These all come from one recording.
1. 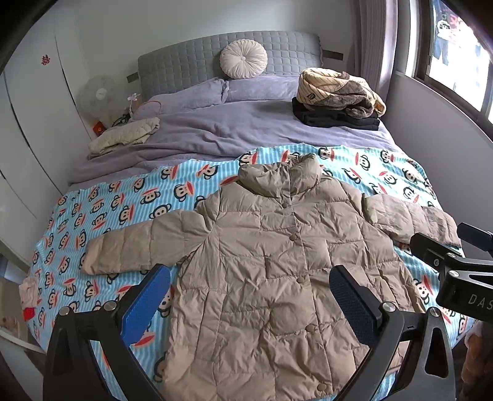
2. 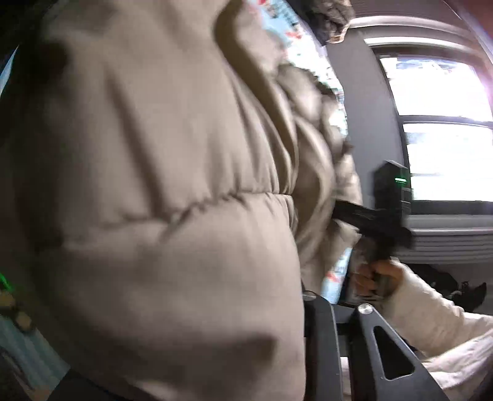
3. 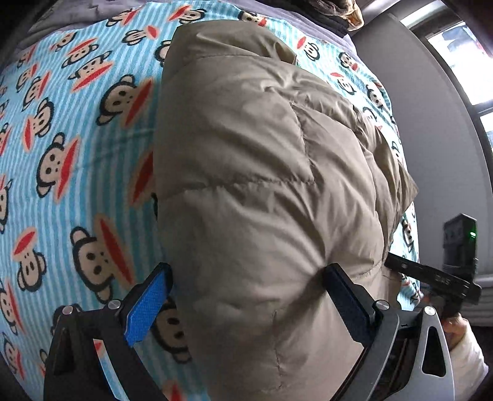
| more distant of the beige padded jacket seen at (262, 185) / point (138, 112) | Point (138, 112) |
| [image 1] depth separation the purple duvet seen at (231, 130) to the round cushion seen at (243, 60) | 34.1 cm |
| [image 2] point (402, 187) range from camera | 18.3 cm |
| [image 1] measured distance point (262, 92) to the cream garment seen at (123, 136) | 88.4 cm |
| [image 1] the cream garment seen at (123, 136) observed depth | 77.3 cm |
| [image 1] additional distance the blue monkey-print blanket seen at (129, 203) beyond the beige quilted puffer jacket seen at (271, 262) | 17.6 cm |
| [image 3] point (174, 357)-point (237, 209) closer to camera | Point (237, 209) |
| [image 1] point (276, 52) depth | 107.6 cm |
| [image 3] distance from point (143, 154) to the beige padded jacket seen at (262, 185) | 15.3 cm |
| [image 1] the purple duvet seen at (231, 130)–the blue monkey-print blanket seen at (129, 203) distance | 49.3 cm |
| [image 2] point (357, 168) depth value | 110.6 cm |
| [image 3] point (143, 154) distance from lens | 17.8 cm |
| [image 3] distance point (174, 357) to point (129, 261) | 11.4 cm |
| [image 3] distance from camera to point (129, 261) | 14.9 cm |
